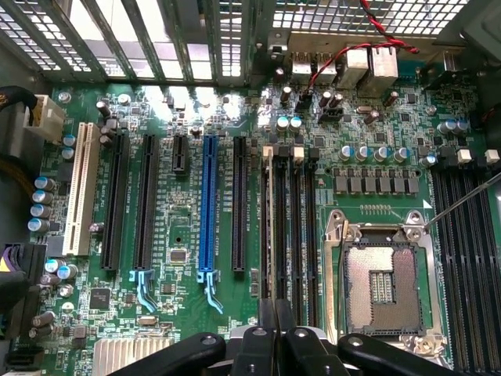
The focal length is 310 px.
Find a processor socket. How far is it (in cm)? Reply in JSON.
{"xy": [383, 286], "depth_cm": 20.3}
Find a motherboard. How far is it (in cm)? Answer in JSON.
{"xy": [173, 259], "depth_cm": 20.1}
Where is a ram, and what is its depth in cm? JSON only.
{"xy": [268, 227], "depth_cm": 20.8}
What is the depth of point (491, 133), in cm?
22.7
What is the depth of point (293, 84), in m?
0.230
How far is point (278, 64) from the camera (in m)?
0.225
